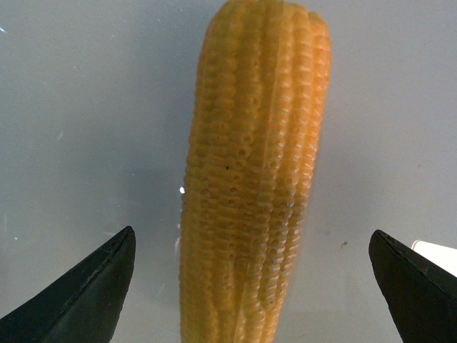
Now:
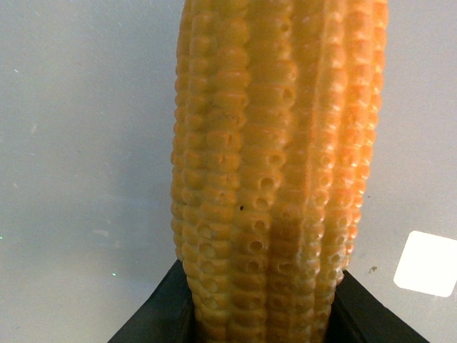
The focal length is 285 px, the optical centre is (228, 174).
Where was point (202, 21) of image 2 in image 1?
moved
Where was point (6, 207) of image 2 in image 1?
out of view
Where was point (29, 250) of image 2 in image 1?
out of view
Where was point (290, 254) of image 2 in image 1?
moved
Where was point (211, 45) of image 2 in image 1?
moved
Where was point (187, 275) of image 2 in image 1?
on the gripper
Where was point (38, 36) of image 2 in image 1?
out of view
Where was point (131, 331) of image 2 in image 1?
on the gripper
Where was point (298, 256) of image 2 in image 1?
moved
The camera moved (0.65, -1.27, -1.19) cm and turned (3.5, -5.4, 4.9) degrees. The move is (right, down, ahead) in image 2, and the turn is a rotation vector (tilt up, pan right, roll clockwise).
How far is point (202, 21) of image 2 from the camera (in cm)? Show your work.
Same point in image 1: it moved, so can't triangulate
Depth by eye ≈ 5.9 cm
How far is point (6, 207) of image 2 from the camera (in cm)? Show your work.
Same point in image 1: out of view, so can't triangulate
Depth by eye ≈ 15.3 cm
